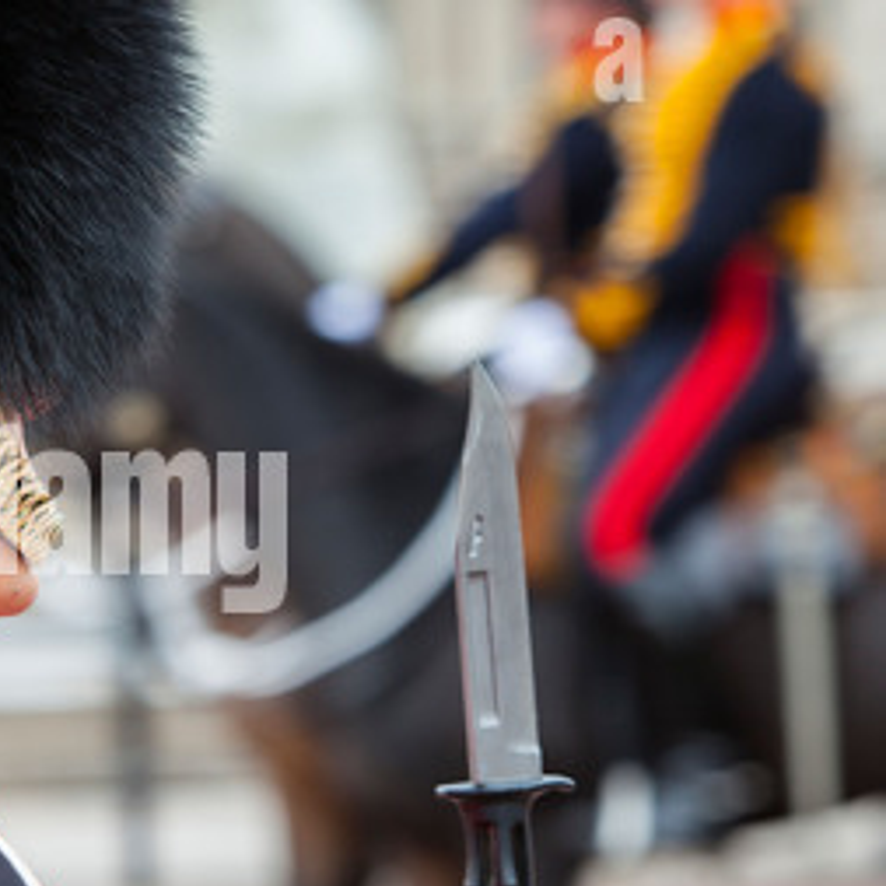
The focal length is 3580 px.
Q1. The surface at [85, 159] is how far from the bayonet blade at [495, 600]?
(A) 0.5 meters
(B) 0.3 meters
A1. (B) 0.3 meters

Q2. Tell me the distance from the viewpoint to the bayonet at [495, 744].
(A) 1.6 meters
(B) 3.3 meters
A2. (A) 1.6 meters

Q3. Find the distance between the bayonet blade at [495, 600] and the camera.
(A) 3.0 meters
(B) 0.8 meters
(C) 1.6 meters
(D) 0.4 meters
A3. (C) 1.6 meters

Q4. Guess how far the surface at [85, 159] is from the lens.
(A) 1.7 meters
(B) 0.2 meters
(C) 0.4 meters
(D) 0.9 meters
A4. (A) 1.7 meters

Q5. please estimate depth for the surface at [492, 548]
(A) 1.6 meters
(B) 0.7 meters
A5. (A) 1.6 meters

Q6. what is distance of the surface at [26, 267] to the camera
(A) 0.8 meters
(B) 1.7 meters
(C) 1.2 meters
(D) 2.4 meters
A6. (B) 1.7 meters

